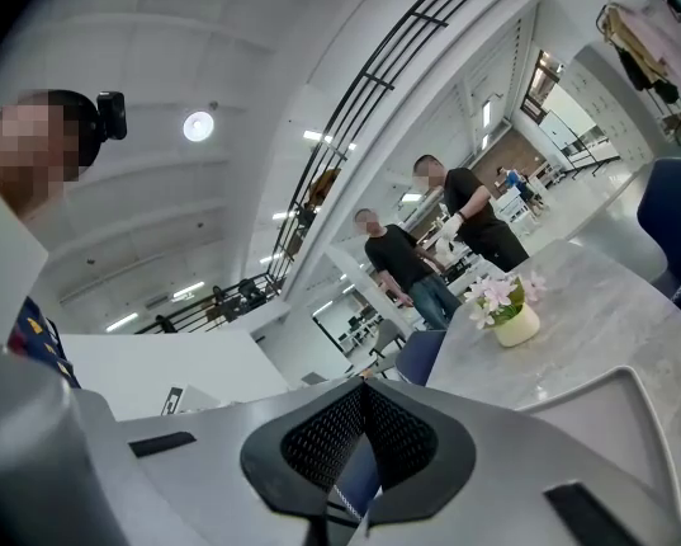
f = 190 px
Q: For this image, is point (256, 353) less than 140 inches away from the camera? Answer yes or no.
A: yes
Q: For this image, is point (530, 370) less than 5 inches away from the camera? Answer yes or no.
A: no
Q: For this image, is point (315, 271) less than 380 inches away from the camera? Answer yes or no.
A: yes
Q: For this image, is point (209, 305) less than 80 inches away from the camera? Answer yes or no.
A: no
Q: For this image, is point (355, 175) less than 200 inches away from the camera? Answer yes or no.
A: yes
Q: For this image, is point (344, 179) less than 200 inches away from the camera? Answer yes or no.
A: yes
